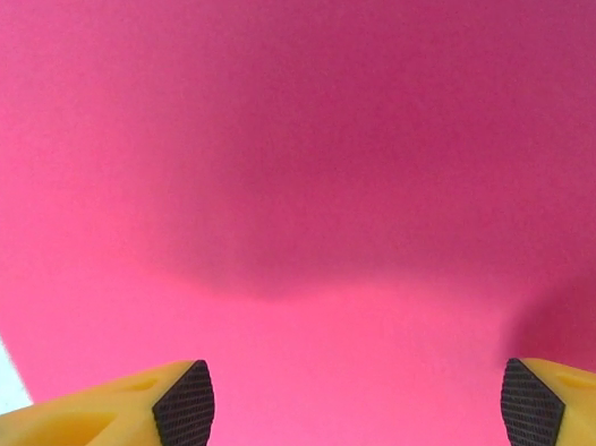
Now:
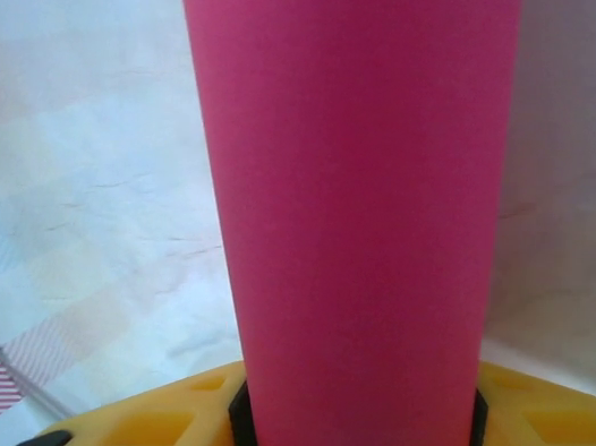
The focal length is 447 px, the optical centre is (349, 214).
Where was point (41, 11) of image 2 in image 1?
out of view
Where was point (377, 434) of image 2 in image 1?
out of view
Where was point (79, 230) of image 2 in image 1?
out of view
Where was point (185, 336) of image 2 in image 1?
out of view
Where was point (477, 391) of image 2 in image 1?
on the gripper
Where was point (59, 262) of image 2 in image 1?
out of view
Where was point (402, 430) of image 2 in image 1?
out of view
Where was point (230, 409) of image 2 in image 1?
on the gripper
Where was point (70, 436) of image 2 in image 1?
on the gripper
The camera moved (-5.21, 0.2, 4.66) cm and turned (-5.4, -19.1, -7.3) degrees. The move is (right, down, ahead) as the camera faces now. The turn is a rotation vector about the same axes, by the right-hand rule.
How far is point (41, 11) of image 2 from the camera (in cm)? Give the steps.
In image 1: out of view, so can't triangulate
Depth ≈ 14.8 cm
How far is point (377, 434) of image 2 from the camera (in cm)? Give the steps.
In image 1: out of view, so can't triangulate
Depth ≈ 6.7 cm
